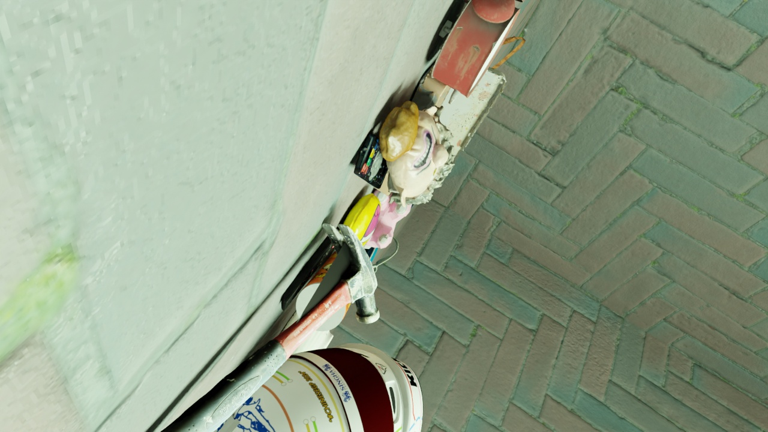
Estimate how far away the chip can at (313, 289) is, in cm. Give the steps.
Edge pixels: (338, 255), (295, 306)
True size across the line of sight ≈ 9.5 cm
Size in the image = √((338 - 295)² + (306 - 255)²) = 67 px
Focal length ≈ 550 px
Depth = focal length × true size / size in the image = 550 × 9.5 / 67 = 78.0 cm
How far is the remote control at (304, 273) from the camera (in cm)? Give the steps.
Edge pixels: (332, 241), (281, 307)
True size across the line of sight ≈ 10.7 cm
Size in the image = √((332 - 281)² + (307 - 241)²) = 83 px
Depth = focal length × true size / size in the image = 550 × 10.7 / 83 = 70.9 cm
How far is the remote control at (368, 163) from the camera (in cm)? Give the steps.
Edge pixels: (377, 134), (362, 179)
True size across the line of sight ≈ 5.5 cm
Size in the image = √((377 - 362)² + (179 - 134)²) = 47 px
Depth = focal length × true size / size in the image = 550 × 5.5 / 47 = 64.4 cm
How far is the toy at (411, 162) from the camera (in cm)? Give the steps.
Edge pixels: (411, 102), (411, 204)
True size across the line of sight ≈ 11.7 cm
Size in the image = 204 - 102 = 102 px
Depth = focal length × true size / size in the image = 550 × 11.7 / 102 = 63.1 cm
